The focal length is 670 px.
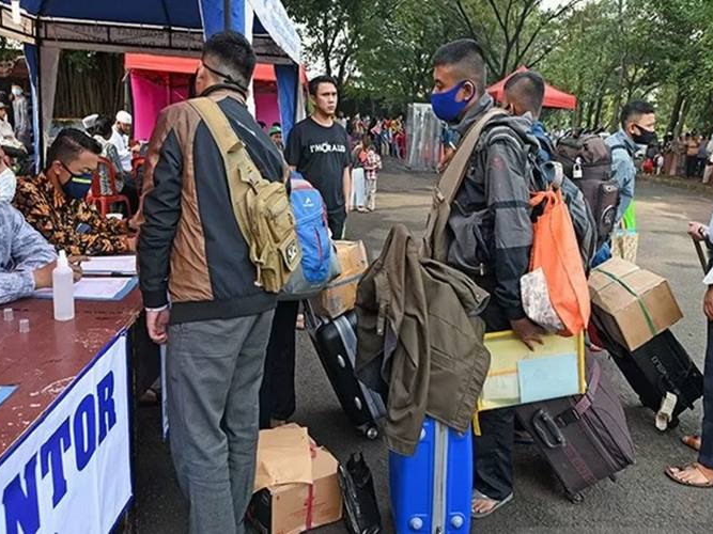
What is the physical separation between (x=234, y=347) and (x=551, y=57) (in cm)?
3594

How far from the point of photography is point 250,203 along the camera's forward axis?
2.22 m

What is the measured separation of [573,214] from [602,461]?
3.78ft

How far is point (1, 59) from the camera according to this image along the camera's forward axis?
19467mm

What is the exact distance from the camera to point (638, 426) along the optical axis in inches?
156

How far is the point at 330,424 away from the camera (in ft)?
12.7

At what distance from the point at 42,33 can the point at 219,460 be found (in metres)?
7.58

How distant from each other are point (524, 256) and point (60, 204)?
8.78ft

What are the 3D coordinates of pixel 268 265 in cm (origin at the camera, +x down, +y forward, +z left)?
(-1, 227, 29)

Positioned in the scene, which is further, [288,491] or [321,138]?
[321,138]

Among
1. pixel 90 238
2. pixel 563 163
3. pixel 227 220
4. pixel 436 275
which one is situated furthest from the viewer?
pixel 563 163

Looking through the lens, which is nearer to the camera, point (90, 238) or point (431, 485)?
point (431, 485)

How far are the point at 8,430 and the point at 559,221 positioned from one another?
6.84 feet

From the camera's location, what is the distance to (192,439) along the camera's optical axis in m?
2.33

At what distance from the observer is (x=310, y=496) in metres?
2.82

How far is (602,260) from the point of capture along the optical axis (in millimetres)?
4481

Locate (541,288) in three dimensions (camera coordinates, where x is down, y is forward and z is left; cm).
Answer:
(9, 268, -74)

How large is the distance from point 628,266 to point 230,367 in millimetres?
2526

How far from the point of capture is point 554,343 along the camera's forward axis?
2.88 m

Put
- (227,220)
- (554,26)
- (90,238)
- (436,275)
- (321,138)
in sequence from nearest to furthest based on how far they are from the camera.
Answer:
1. (227,220)
2. (436,275)
3. (90,238)
4. (321,138)
5. (554,26)

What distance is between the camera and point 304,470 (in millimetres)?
2790

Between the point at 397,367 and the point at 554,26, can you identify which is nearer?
the point at 397,367

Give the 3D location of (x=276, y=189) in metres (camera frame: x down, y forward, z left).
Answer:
(-0.26, 2.30, 0.27)
